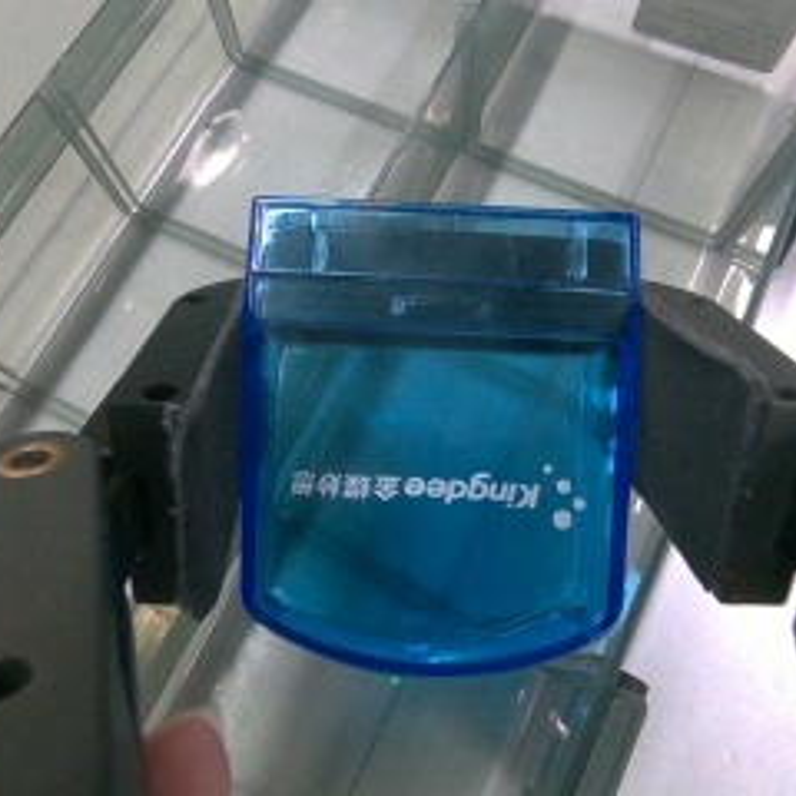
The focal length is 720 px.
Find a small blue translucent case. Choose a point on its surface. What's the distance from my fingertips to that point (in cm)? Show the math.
Where the fingertips would meet: pixel (420, 367), depth: about 10.8 cm
Small blue translucent case: pixel (442, 323), depth: about 8.5 cm
Ahead = object depth - fingertip depth = 8.5 - 10.8 = -2.3 cm
Right of the fingertips: about 0.2 cm
Down from the fingertips: about -0.4 cm
Total distance = sqrt(ahead^2 + right^2 + down^2) = sqrt((-2.3)^2 + 0.2^2 + (-0.4)^2) = 2.3 cm
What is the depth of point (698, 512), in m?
0.081
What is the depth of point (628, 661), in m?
0.136
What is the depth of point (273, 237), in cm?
8.7
